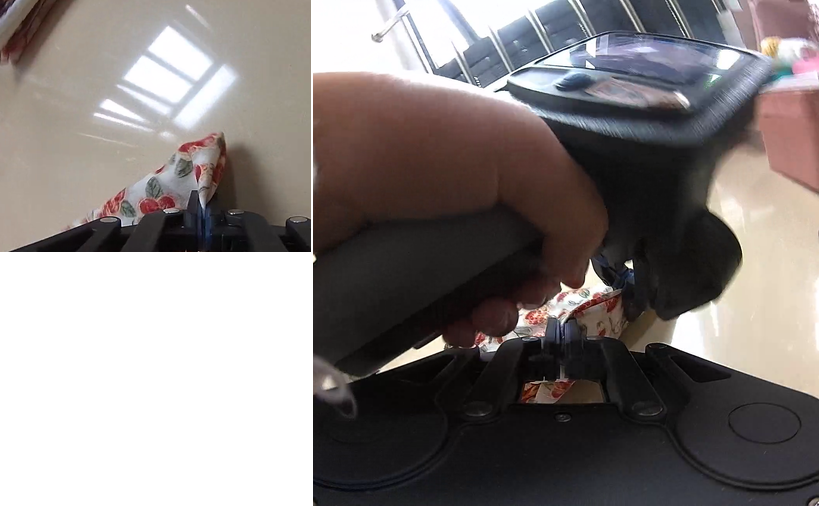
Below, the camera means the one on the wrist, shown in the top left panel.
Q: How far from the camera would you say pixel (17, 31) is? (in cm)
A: Estimated at 36.3 cm.
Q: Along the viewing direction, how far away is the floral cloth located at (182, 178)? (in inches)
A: It's roughly 5.9 in from the lens.
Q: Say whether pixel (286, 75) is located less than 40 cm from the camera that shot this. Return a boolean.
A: True
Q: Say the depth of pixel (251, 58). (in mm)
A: Roughly 182 mm.
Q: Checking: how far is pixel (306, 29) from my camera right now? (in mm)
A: I'd estimate 162 mm.
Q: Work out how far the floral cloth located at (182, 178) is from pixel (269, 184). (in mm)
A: I get 54 mm.
